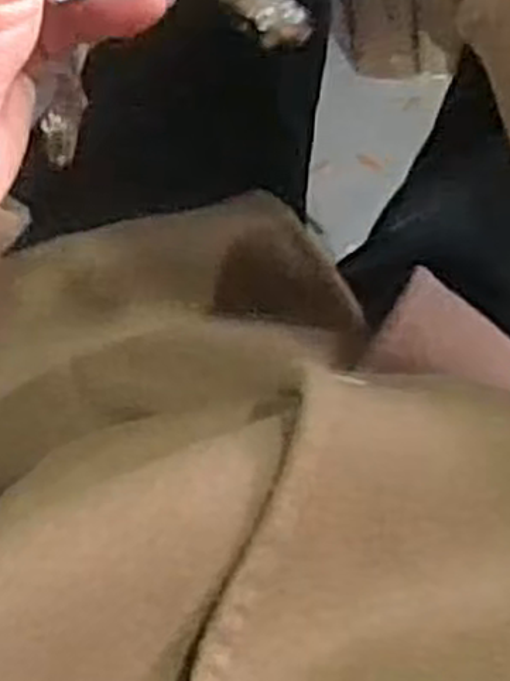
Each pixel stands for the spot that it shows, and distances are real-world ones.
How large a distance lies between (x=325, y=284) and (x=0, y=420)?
5.34 inches

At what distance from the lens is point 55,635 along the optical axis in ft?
0.696

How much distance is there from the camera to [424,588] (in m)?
0.263

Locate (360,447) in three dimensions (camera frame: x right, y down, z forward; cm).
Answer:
(2.5, 2.4, 25.7)

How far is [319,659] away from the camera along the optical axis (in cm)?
24.8

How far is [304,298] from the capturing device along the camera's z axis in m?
0.413

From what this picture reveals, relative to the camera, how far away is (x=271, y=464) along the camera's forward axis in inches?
9.86

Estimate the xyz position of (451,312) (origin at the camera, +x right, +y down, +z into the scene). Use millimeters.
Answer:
(75, -12, 413)

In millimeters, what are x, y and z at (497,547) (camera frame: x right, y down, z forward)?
(59, 50, 274)

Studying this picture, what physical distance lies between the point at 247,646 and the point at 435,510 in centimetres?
5.9

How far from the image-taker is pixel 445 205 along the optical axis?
50.4cm

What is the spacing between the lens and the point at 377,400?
27.0cm

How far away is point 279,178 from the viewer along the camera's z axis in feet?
1.810

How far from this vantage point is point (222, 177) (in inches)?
21.40
